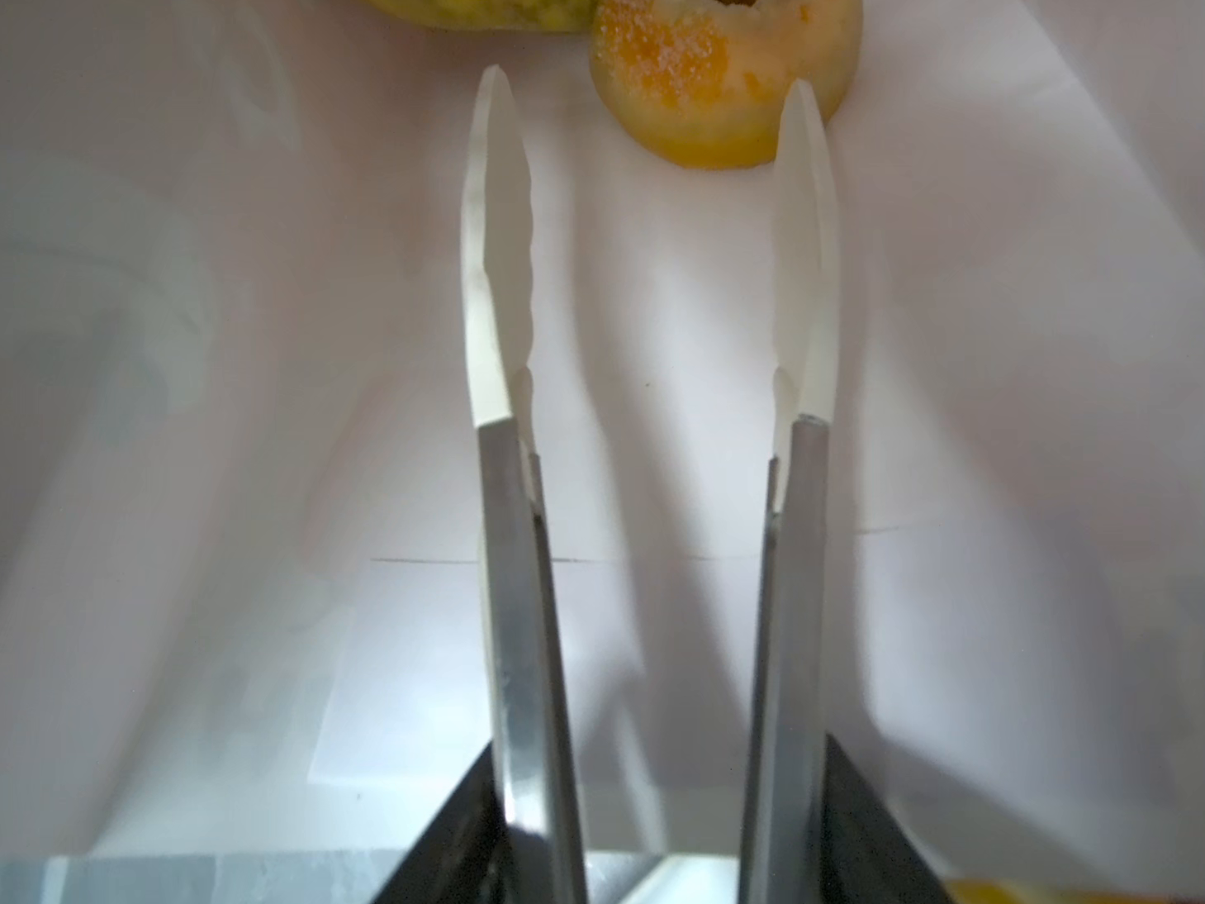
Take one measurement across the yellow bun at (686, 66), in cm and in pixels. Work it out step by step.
True size ≈ 8.1 cm
Opposite edges: (590, 66), (856, 66)
Apparent size = 856 - 590 = 266 px
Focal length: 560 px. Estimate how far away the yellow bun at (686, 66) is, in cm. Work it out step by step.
Distance from the camera = focal length · true size / apparent size = 560 · 8.1 / 266 = 17.1 cm
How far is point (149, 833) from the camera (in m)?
0.167
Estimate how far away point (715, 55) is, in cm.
16.1
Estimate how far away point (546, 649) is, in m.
0.084
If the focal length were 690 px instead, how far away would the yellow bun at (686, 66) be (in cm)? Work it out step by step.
Distance from the camera = focal length · true size / apparent size = 690 · 8.1 / 266 = 21.0 cm
